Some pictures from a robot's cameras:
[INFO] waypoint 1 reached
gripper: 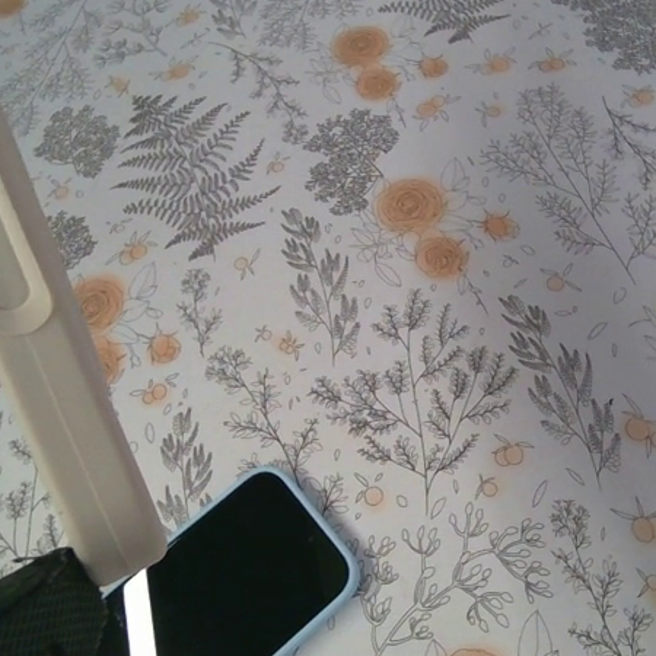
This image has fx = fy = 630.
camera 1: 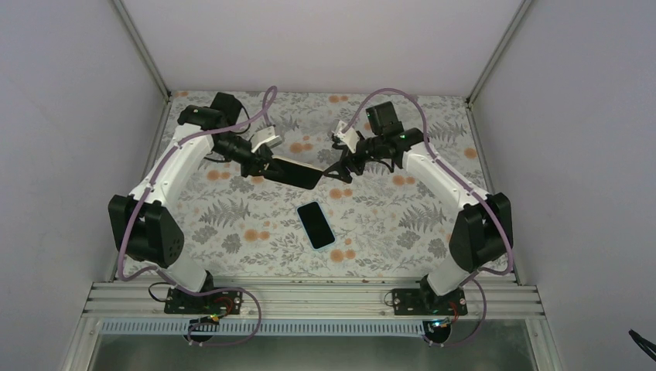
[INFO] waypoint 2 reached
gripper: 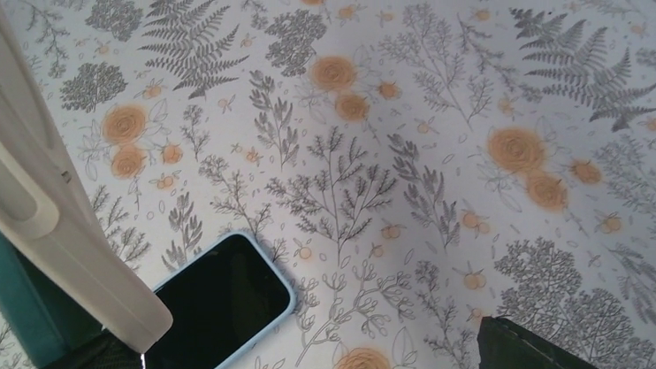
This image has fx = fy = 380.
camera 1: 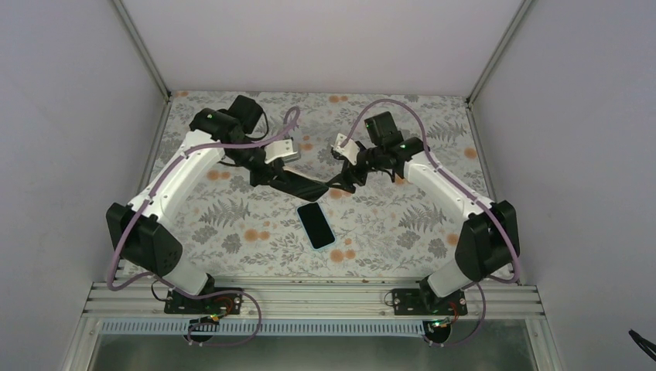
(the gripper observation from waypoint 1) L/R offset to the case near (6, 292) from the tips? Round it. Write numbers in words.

left: two inches

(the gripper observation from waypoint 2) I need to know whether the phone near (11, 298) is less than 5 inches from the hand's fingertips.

yes

